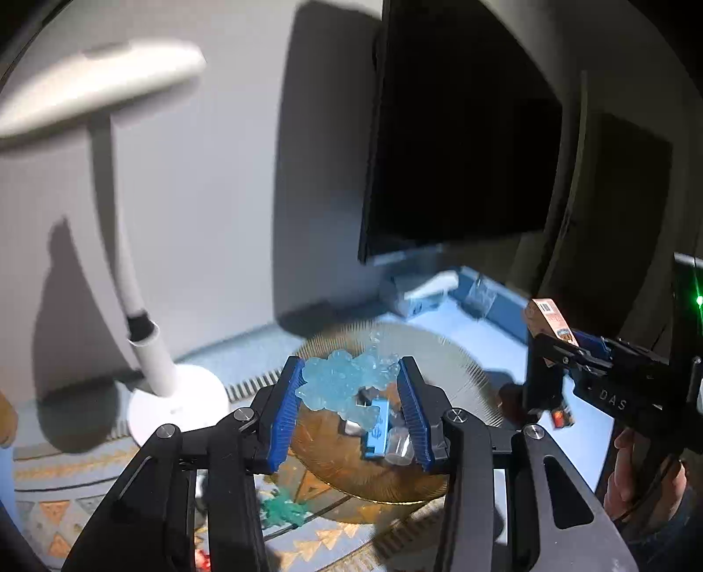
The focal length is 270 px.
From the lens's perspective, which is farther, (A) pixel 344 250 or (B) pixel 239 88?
(A) pixel 344 250

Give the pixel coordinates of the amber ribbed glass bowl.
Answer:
(457, 365)

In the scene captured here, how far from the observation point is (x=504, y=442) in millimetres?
67

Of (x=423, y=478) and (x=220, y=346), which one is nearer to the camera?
(x=423, y=478)

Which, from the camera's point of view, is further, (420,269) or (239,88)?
(420,269)

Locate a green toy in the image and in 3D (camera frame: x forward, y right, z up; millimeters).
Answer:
(281,511), at (201, -67, -218)

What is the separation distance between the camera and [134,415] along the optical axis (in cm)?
24.7

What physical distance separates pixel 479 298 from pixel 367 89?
47.8 centimetres

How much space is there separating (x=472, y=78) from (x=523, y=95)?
25.7 cm

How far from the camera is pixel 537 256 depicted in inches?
54.57

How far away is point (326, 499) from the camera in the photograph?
0.229 m

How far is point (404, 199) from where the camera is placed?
13.84 inches

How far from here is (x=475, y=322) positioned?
1.808 feet

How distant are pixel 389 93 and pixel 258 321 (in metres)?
0.389

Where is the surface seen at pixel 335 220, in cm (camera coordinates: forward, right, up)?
(43.1, -2.2, 11.9)

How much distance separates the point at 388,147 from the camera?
0.965ft

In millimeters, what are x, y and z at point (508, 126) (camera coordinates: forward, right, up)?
(415, 336, 352)

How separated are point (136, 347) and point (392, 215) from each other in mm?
368

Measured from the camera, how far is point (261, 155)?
0.307 m
